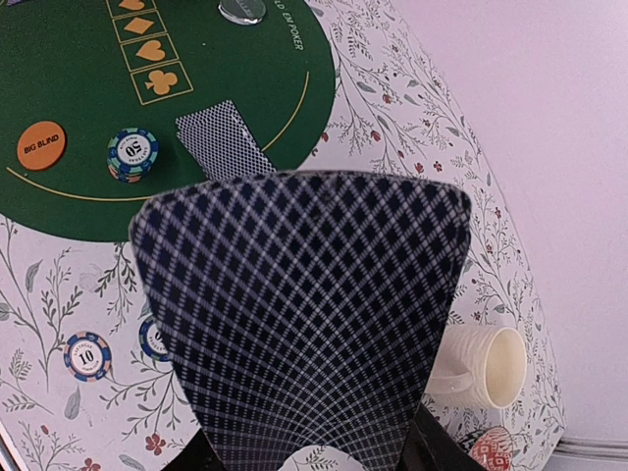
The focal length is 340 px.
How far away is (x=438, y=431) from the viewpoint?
66 mm

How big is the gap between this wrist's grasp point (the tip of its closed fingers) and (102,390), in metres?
0.21

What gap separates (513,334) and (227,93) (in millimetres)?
399

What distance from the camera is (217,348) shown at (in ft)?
0.18

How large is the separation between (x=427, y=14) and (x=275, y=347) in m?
0.62

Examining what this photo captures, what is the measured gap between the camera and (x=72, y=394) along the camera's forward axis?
19.2cm

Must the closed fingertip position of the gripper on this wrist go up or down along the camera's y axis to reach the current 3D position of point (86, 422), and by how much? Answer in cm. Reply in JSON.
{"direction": "down", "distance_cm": 9.6}

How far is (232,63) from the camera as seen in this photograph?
1.072ft

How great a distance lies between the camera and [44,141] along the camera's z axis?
0.22 metres

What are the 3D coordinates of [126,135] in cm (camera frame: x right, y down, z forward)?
(-15.2, -7.8, 23.1)

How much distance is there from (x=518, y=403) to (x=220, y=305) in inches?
21.80

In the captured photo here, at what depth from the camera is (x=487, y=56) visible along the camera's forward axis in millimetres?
433

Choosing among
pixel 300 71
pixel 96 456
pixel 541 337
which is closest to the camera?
pixel 96 456

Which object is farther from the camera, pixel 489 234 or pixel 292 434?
pixel 489 234

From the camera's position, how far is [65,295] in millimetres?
210

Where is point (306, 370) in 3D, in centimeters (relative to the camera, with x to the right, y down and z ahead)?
(-0.2, 3.0, 6.8)

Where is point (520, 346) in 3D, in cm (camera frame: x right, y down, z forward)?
(23.0, 12.7, 31.3)

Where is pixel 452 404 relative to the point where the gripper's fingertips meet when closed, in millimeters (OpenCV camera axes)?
(149, 136, 220)

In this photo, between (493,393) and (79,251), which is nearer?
(79,251)

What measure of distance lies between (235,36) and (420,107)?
0.916 feet

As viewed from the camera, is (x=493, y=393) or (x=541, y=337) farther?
(x=541, y=337)

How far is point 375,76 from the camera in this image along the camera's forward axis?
0.43m

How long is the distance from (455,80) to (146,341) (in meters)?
0.57

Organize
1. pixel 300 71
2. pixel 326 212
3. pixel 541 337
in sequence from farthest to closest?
pixel 541 337 > pixel 300 71 > pixel 326 212

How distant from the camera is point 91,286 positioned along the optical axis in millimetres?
222

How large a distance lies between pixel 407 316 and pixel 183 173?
10.36 inches

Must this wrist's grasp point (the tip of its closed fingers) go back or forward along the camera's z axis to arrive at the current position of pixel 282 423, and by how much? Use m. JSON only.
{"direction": "back", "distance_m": 0.018}
